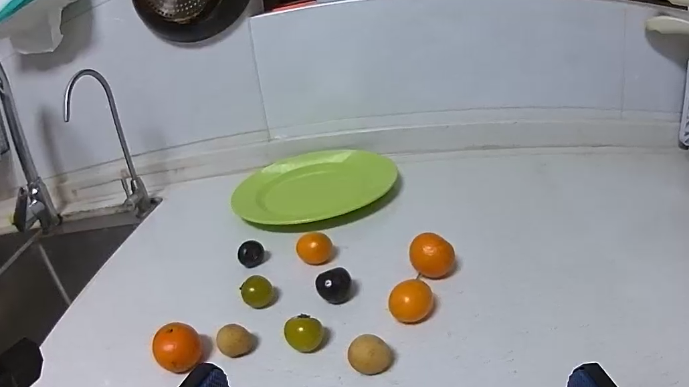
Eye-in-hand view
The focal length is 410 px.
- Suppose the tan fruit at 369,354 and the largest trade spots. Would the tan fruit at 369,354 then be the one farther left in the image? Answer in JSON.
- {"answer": "yes"}
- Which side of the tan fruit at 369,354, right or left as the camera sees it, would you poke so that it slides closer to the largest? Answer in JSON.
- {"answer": "right"}
